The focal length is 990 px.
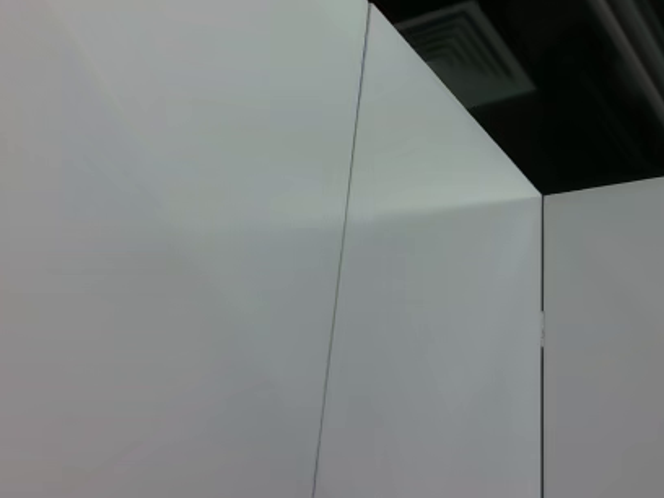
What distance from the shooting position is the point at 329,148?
750mm

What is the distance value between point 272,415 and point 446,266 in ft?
0.998

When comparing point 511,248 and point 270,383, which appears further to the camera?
point 511,248

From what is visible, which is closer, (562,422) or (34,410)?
(34,410)

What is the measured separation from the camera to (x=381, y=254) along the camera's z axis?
0.798 m

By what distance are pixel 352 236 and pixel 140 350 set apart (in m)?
0.252

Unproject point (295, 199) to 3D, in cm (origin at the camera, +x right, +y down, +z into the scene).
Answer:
(-2.6, -3.5, 70.1)

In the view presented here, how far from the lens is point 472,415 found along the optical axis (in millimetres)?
895

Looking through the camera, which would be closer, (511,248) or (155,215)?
(155,215)

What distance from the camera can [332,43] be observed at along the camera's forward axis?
780mm

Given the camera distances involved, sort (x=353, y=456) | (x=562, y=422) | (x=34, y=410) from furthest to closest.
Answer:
(x=562, y=422) → (x=353, y=456) → (x=34, y=410)

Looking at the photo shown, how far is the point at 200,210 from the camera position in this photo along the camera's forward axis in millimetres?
611

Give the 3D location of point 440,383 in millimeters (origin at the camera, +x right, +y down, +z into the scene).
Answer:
(92, 115, 851)

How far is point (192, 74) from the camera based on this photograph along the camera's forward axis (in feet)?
2.045

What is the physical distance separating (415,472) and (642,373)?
319 millimetres

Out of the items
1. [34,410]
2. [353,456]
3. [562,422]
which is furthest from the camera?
[562,422]

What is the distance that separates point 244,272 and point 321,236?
100 mm

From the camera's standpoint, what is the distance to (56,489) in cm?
49.3

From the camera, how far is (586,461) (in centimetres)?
97.4

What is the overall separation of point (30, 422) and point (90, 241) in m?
0.099

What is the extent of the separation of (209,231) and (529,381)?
1.657 ft

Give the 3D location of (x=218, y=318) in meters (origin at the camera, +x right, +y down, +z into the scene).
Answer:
(-0.069, 0.042, 0.611)

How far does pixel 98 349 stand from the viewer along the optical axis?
1.728ft
